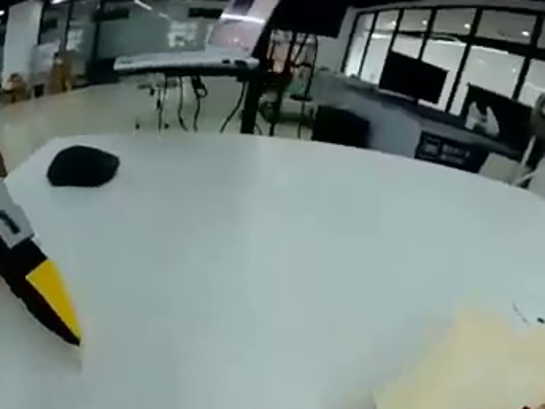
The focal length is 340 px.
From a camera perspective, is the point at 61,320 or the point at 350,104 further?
the point at 350,104

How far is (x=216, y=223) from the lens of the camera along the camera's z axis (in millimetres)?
303

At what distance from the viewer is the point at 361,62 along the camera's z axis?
5.652 m

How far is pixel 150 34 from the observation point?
447.2 centimetres

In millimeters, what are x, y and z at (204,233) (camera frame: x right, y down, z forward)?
(-59, 23, 285)

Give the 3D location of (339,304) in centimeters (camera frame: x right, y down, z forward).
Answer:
(4.6, 7.0, 22.4)

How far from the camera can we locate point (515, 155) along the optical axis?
1.935m

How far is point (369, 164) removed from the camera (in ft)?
1.844

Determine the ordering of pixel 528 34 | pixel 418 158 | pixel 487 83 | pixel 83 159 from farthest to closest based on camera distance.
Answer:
pixel 487 83 > pixel 528 34 > pixel 418 158 > pixel 83 159

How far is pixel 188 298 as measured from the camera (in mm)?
210

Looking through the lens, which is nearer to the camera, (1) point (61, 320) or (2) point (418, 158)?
(1) point (61, 320)

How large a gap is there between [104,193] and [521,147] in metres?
2.718

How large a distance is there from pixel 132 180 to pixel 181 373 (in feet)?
0.875

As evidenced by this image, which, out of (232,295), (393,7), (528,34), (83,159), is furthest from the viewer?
(393,7)

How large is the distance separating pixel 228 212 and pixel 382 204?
19.7cm

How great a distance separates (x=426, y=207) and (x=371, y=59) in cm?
587.6

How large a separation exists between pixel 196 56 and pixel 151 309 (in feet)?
1.830

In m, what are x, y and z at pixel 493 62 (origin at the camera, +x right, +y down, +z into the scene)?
(2.456, -1.856, 3.129)

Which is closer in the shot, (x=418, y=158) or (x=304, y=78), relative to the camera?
(x=418, y=158)

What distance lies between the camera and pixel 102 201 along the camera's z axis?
316 mm

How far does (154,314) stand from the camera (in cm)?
19.3

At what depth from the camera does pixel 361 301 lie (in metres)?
0.230

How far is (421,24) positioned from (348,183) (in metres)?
5.296
